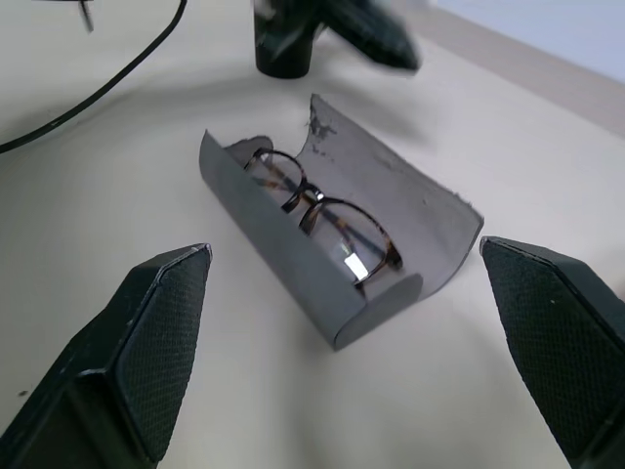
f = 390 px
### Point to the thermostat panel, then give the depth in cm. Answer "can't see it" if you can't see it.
can't see it

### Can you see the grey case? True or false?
True

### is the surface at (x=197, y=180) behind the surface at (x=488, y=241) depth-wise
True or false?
True

